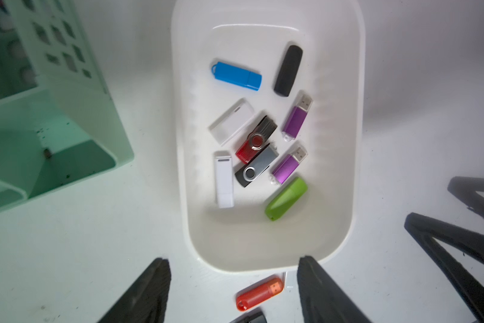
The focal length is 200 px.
(1) where's the storage box near (359, 98) from the tool tip, lateral vertical and depth
(in inches) Answer in JSON. Count right and down and forward as positive.
Solution: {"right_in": 4.4, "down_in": -1.8, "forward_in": 4.8}
(2) How far does the dark flash drive near (246, 322) sit to either side of the jaws, in inches? Answer in JSON. Use signs: + is right.
Solution: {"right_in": 0.5}
(3) What planar move lines the claw up with the orange flash drive near (258, 293), no forward motion, in inches? Answer in JSON. Count right and down as positive.
Solution: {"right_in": 1.1, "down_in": 7.0}
(4) Say whether the blue flash drive near (237, 75) is less than 10 in from the pincer tips. Answer in JSON.
Solution: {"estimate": true}
(5) Tell me how far into the scene the dark flash drive near (246, 322) sits, measured from the camera. (in inches) Answer in JSON.
Solution: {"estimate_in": 10.2}
(6) up/down in my cam frame to face the dark flash drive near (246, 322)
Answer in JSON.
Solution: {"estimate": "down"}
